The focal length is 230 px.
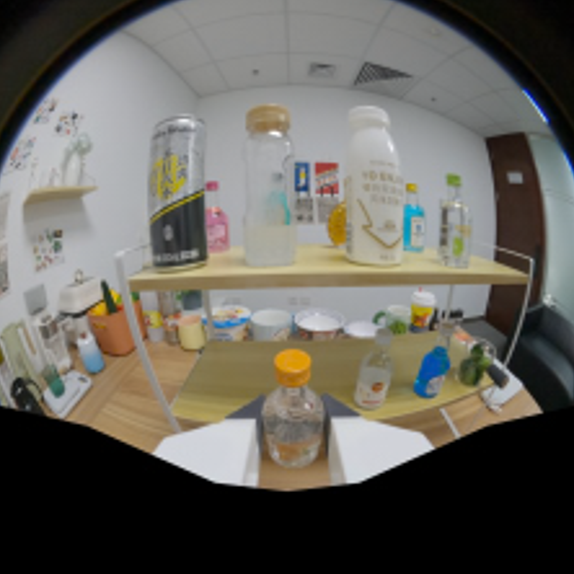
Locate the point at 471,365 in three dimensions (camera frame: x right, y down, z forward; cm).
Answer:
(25.9, 11.0, 21.9)

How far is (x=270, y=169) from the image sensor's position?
159mm

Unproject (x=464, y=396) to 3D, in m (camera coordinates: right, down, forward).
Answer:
(0.242, 0.150, 0.205)

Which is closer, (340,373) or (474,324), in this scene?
(340,373)

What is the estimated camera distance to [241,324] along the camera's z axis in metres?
0.604

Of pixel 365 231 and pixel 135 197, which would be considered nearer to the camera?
pixel 365 231

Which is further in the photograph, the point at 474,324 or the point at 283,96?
the point at 474,324

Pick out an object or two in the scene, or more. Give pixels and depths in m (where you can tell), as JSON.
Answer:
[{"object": "glass bottle", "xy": [270, 184]}, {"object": "black can", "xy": [177, 195], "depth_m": 0.159}, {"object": "white bottle", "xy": [373, 187], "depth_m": 0.156}, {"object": "small bottle", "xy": [293, 417], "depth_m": 0.096}, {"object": "wooden shelf", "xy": [321, 270], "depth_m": 0.167}]

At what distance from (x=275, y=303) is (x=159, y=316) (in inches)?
59.29

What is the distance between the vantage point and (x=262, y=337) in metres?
0.618

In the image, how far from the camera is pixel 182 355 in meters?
0.610

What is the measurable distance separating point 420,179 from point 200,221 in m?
2.324

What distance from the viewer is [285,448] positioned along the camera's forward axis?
10.1cm

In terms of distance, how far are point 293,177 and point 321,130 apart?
2019 millimetres

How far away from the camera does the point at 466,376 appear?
0.729 feet

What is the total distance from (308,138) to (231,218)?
3.331 feet

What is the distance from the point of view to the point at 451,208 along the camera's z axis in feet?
0.545

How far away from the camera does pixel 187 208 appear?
0.548ft
